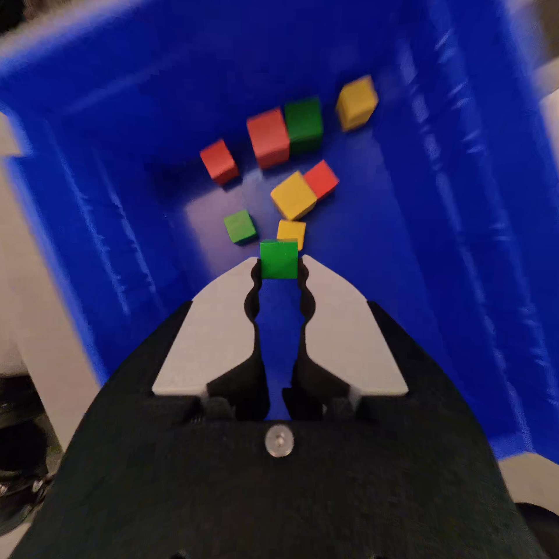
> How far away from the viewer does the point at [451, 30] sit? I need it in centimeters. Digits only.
11
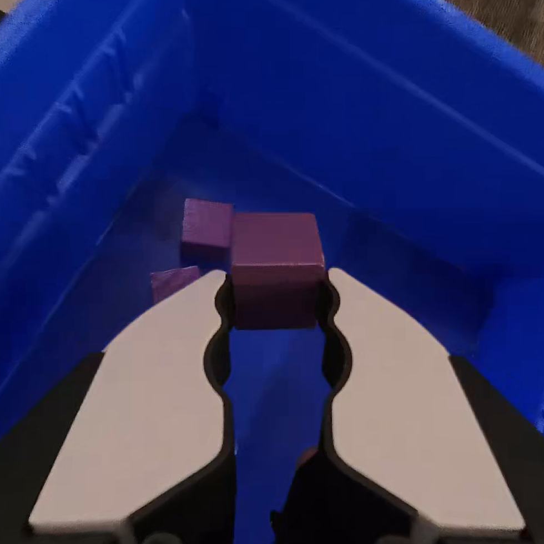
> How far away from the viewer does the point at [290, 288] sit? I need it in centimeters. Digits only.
12
